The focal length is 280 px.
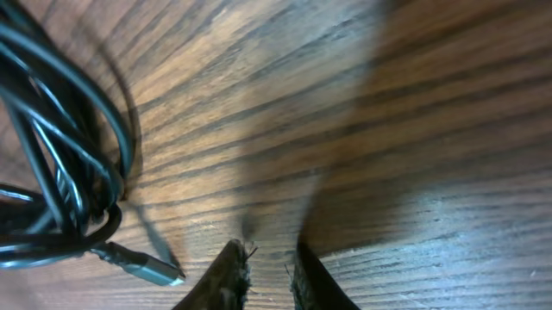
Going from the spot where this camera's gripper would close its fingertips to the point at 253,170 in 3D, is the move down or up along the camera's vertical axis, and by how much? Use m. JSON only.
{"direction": "up", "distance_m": 0.030}

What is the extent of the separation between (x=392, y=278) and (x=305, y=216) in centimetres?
3.4

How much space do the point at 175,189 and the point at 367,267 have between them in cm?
7.1

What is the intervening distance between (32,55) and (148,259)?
83 mm

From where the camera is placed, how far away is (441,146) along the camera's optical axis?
0.206ft

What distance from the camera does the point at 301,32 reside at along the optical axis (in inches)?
2.39

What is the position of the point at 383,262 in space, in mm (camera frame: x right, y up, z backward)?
(34, -34, -86)

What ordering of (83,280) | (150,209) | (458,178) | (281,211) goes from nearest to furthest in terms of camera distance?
(458,178) < (281,211) < (150,209) < (83,280)

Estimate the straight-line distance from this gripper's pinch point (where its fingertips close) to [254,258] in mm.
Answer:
15

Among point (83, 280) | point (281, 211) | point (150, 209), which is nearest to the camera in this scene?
point (281, 211)

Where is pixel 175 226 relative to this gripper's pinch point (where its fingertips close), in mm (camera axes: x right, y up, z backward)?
(-40, 5, -19)

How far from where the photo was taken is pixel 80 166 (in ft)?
0.300

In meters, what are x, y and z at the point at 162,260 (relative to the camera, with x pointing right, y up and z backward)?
(-0.053, -0.051, -0.133)

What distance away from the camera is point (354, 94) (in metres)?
0.064

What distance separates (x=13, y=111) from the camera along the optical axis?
81mm

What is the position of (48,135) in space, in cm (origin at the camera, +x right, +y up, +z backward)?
(-6.8, 0.5, -8.3)

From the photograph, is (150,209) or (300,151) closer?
(300,151)

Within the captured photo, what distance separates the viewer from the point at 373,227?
8.1cm

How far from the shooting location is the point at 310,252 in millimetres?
82

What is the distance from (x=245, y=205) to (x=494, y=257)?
0.233ft

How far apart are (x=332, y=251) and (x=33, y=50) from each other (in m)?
0.105

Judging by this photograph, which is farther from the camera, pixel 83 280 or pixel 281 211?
pixel 83 280

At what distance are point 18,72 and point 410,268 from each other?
12.9cm

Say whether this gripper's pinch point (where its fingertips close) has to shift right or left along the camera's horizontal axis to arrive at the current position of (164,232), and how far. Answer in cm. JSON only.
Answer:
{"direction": "left", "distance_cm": 4.6}

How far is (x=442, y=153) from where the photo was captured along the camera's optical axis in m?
0.063

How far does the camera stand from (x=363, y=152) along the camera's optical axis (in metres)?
0.070
